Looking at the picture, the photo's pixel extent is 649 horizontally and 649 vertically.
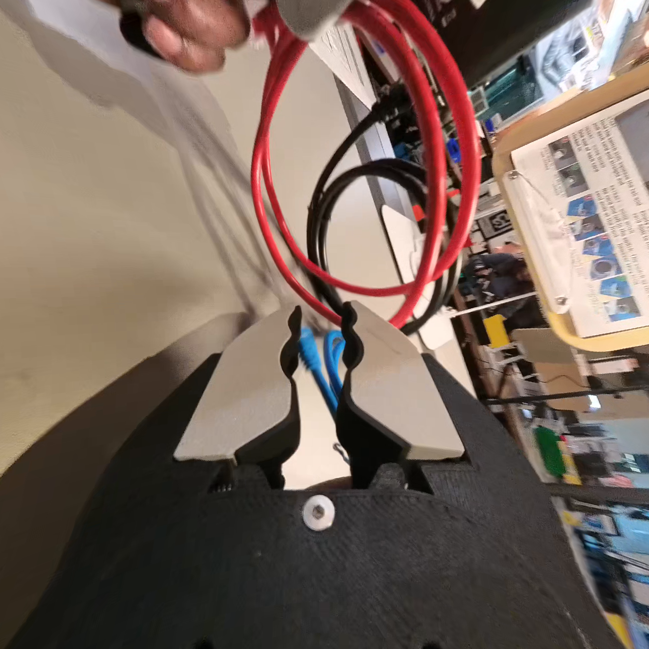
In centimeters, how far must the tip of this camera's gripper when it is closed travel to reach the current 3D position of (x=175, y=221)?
9.3

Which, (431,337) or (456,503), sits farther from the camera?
(431,337)

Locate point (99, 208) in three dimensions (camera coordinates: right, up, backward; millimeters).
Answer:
(-101, 52, -122)

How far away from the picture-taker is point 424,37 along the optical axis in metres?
0.09

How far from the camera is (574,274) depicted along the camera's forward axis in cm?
36.8

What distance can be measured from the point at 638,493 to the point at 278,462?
67.0cm

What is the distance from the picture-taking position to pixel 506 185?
39.8 cm

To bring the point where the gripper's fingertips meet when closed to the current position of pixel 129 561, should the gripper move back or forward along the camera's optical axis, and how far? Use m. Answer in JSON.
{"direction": "back", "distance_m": 0.100}

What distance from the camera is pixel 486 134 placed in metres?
4.41

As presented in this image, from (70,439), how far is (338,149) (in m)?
0.20

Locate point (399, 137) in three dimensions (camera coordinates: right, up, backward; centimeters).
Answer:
(106.3, 265.2, -386.7)

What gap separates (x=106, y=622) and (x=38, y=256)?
0.12 meters

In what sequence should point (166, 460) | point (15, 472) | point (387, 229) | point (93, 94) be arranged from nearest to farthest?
1. point (166, 460)
2. point (15, 472)
3. point (93, 94)
4. point (387, 229)

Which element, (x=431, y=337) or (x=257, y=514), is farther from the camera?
(x=431, y=337)

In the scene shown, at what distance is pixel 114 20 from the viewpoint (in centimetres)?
15.3

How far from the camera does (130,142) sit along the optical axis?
5.56 inches

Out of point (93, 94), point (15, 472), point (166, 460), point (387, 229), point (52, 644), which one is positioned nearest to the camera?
point (52, 644)

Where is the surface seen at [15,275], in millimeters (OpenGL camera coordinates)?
(-109, 17, -96)

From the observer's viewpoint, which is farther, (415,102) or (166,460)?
(415,102)

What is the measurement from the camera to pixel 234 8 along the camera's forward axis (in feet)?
0.41

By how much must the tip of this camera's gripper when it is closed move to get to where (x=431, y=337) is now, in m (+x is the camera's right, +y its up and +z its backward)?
(0.161, -0.028, -0.263)

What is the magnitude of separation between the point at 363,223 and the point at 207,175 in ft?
0.69

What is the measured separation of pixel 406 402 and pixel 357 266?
23.7cm

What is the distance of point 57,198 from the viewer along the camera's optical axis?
112mm

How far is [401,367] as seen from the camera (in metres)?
0.09

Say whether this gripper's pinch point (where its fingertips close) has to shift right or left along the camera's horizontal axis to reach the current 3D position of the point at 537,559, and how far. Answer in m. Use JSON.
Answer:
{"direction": "right", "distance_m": 0.038}

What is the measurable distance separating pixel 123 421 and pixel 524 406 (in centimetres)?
197.8
